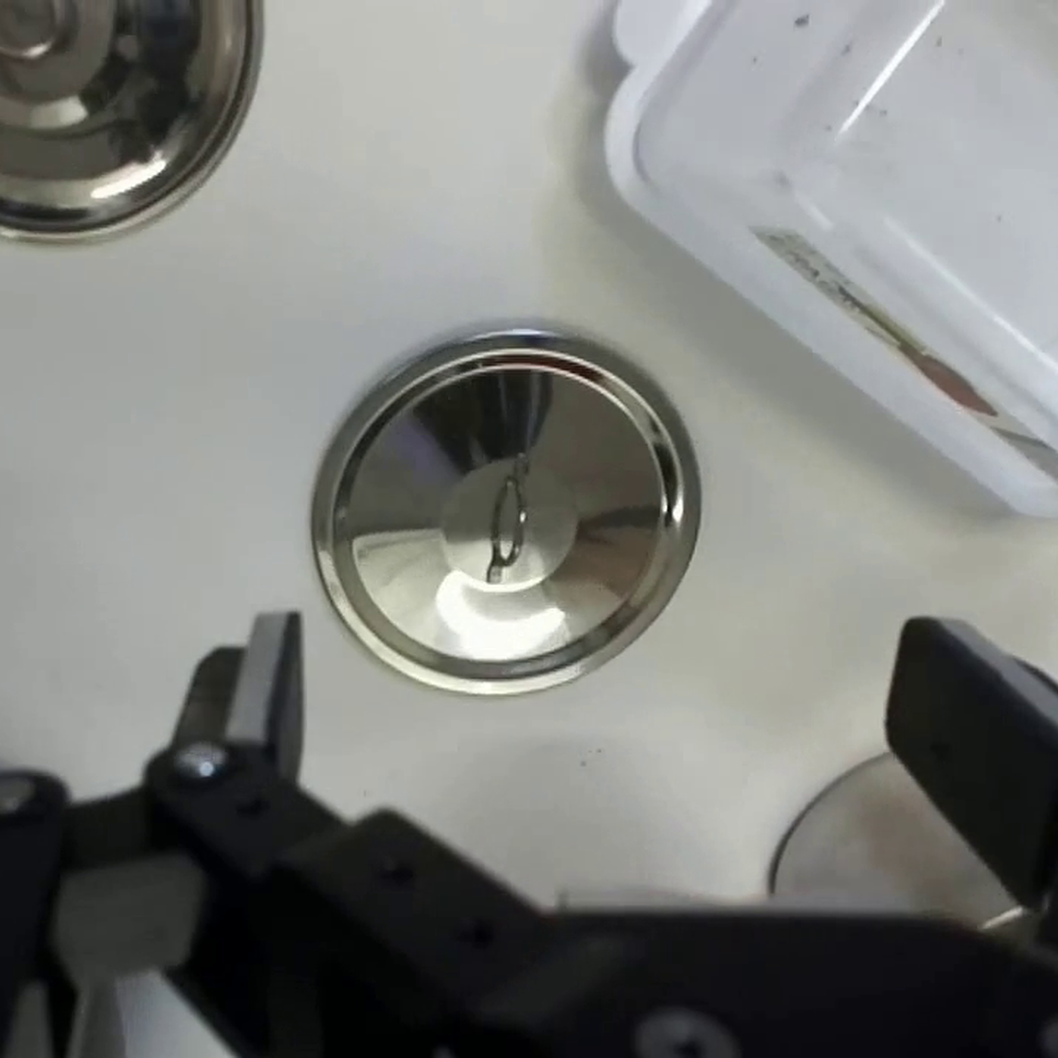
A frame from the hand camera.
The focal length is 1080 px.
> Tell me how wide the round silver lid at pixel (503, 516) is.
A) 194 mm B) 725 mm C) 101 mm D) 375 mm
C
> What distance separates the round silver lid at pixel (503, 516) from the camera?
A) 560 mm B) 142 mm C) 281 mm
C
